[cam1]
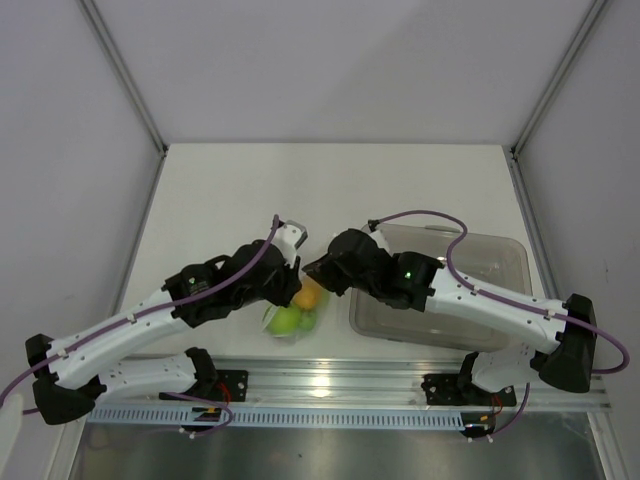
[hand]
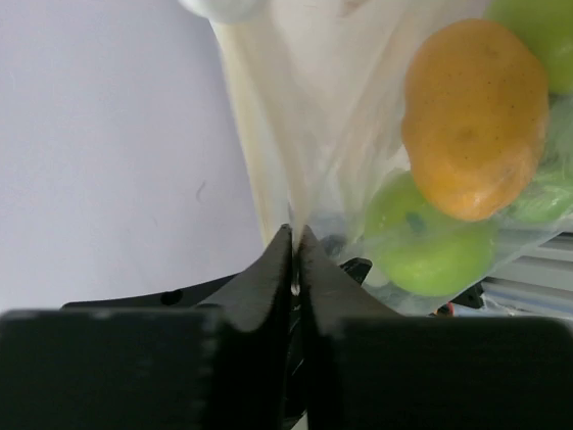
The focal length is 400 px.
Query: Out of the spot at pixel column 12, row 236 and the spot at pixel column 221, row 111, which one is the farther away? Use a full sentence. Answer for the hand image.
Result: Given the spot at pixel column 12, row 236 and the spot at pixel column 221, row 111, the farther one from the lens is the spot at pixel column 221, row 111.
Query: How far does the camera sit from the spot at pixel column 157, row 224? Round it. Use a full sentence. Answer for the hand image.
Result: The distance from the camera to the spot at pixel column 157, row 224 is 65 centimeters.
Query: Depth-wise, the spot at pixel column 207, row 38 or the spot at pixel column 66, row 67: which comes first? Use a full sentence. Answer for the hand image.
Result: In the depth comparison of the spot at pixel column 207, row 38 and the spot at pixel column 66, row 67, the closer one is the spot at pixel column 66, row 67.
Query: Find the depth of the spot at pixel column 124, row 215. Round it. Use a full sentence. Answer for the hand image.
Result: The distance from the camera to the spot at pixel column 124, row 215 comes out to 63 centimeters.
